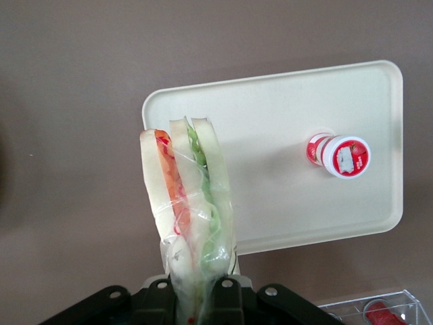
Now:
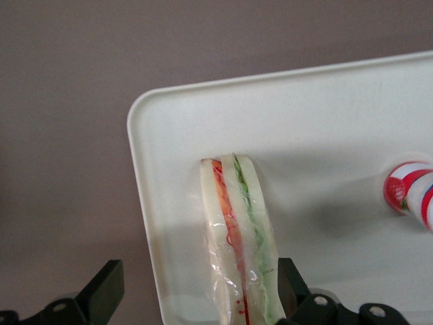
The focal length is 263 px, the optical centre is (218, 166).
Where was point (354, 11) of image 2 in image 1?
[283, 42]
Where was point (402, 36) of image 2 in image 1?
[311, 58]
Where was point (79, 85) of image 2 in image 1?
[105, 86]
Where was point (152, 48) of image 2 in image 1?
[157, 62]
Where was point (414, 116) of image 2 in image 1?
[321, 105]
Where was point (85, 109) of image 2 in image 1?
[109, 103]
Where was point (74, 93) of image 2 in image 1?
[101, 92]
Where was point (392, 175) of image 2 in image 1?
[310, 141]
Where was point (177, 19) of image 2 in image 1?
[173, 44]
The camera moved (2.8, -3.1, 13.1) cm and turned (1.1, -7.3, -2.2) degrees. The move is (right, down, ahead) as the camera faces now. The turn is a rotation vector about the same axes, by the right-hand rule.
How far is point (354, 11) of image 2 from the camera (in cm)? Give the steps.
Same point in image 1: (283, 42)
Lens distortion: small
With the camera's turn undone = (283, 42) rotated by (-1.1, 7.3, 2.2) degrees = (324, 46)
Parallax in y = 46 - 11 = 35 px
Pixels from centre = 46 - 166 = -120 px
Depth = (focal length * move down - pixels from centre * move ahead) / parallax = (263 * (-3.1) - (-120) * 13.1) / 35 = (-815.3 - (-1572)) / 35 = 756.7 / 35 = 21.6 cm
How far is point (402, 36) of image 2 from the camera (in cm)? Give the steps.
Same point in image 1: (311, 58)
Lens distortion: small
With the camera's turn undone = (311, 58) rotated by (-1.1, 7.3, 2.2) degrees = (354, 62)
Parallax in x = 354 - 402 = -48 px
Pixels from centre = 354 - 218 = 136 px
Depth = (focal length * move right - pixels from centre * move ahead) / parallax = (263 * 2.8 - 136 * 13.1) / (-48) = (736.4 - 1781.6) / (-48) = -1045.2 / (-48) = 21.8 cm
